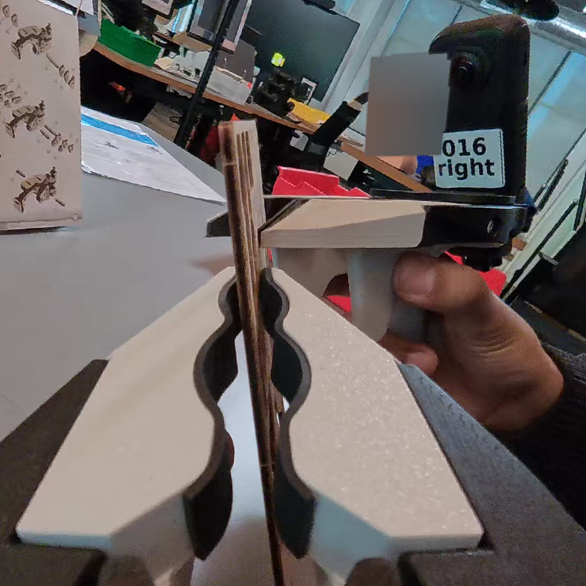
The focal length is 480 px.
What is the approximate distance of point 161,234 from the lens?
1.646ft

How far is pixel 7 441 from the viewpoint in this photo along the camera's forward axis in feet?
0.238

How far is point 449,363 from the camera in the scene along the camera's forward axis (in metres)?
0.246

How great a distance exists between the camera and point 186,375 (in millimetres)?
89

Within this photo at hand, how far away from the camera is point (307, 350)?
0.321ft

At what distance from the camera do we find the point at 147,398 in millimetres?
83
